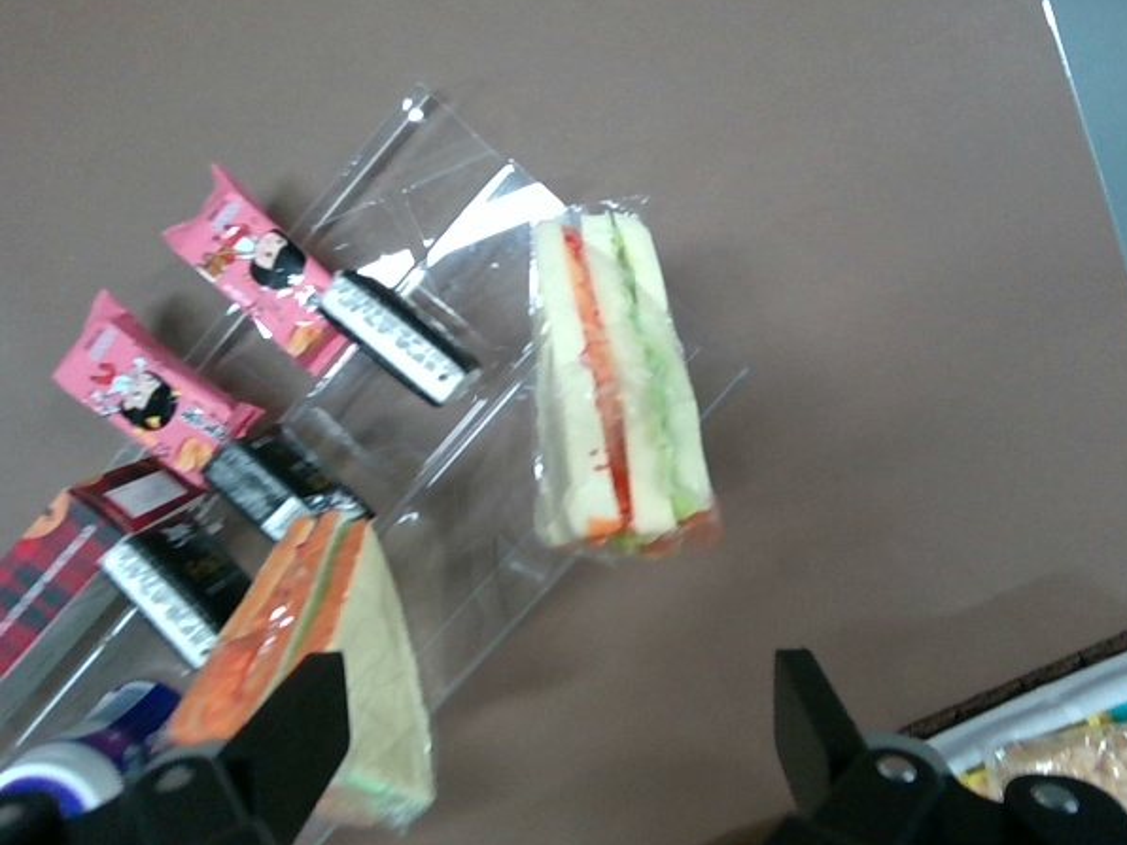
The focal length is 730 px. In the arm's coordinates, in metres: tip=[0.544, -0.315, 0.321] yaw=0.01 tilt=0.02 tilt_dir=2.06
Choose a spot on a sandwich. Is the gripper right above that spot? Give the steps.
Sandwich: pixel (624, 477)
Spot straight below the gripper: (586, 548)
Offset right in the image ~ 0.013 m
Offset up in the image ~ 0.023 m
Image right, in the arm's axes = (cos(yaw), sin(yaw)) = (cos(0.01), sin(0.01)) = (1.000, 0.010)
Image up, in the arm's axes = (-sin(yaw), cos(yaw)) = (-0.010, 1.000)
Move = offset right * image right + offset up * image up = 0.013 * (1.000, 0.010) + 0.023 * (-0.010, 1.000) = (0.013, 0.023) m
New position = tip + move = (0.544, -0.315) + (0.013, 0.023) = (0.557, -0.292) m
Distance to move = sqrt(0.013**2 + 0.023**2) = 0.026 m
Lined up (within 0.02 m)? 0.026 >= 0.02, so no
